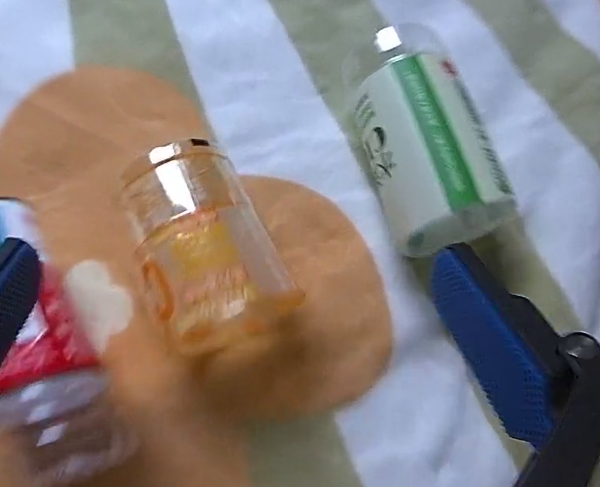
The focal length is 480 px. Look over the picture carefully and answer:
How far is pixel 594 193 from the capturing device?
0.838 ft

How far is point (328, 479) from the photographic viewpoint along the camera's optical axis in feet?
0.663

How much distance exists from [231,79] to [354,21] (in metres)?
0.097

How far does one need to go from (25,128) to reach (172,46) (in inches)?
4.22

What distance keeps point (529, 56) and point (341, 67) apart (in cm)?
14.6

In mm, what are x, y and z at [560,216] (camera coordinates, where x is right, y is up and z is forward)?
(153, 6, 253)

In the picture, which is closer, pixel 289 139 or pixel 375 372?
pixel 375 372

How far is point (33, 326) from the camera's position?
0.161 metres

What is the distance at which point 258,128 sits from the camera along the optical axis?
10.18 inches

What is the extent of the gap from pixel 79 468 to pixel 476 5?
1.242 ft

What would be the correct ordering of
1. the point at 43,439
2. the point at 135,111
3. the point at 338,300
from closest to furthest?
the point at 43,439, the point at 338,300, the point at 135,111

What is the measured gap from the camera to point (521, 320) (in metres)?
0.089

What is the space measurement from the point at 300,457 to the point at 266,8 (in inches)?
10.58

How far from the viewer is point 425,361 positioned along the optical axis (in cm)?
22.4

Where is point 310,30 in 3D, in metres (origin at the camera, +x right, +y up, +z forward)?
(0.008, 0.136, 0.286)

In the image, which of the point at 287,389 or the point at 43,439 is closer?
the point at 43,439

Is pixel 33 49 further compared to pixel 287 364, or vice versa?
pixel 33 49

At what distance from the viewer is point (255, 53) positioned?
27.6 centimetres

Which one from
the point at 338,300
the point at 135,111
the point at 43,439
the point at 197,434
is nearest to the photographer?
the point at 43,439

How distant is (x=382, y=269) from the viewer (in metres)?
0.238

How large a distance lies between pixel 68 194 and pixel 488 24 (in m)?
0.304

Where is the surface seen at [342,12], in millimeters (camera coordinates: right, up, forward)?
(32, 154, 295)

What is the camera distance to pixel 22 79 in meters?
0.256
